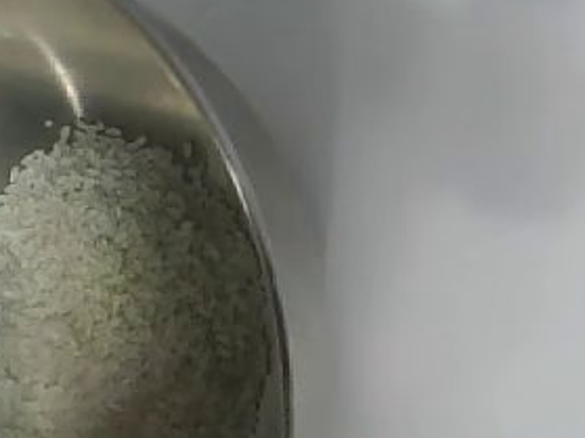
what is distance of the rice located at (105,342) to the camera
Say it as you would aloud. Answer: thirty-one centimetres
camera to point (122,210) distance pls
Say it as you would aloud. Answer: thirty-one centimetres
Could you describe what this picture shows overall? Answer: A shiny, round-edged container holding a heap of small pale grains fills the left side of the view. The right side is a plain, blurry light grey surface with soft shadows. The picture is slightly soft and nothing else stands out.
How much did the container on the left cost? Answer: Can't tell from a photo.
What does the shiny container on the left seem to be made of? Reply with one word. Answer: Metal
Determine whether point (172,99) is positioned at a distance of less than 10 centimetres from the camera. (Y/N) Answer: N
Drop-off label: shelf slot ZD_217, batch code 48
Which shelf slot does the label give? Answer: Shelf slot ZD_217
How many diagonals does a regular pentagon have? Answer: A regular pentagon has five diagonals.
